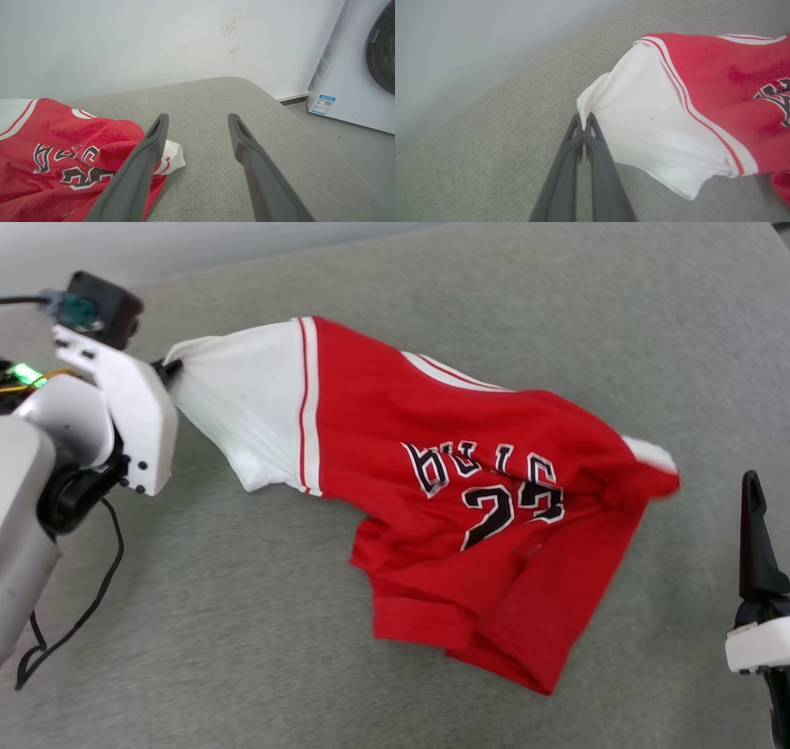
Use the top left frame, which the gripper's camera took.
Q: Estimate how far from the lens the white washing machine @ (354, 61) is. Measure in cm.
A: About 61cm.
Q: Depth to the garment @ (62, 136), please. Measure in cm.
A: I'd estimate 22cm.
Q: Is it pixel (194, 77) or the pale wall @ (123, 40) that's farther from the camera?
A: That would be pixel (194, 77).
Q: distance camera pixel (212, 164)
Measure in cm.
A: Depth: 22cm.
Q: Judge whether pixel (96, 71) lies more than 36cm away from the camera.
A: yes
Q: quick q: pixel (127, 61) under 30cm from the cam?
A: no
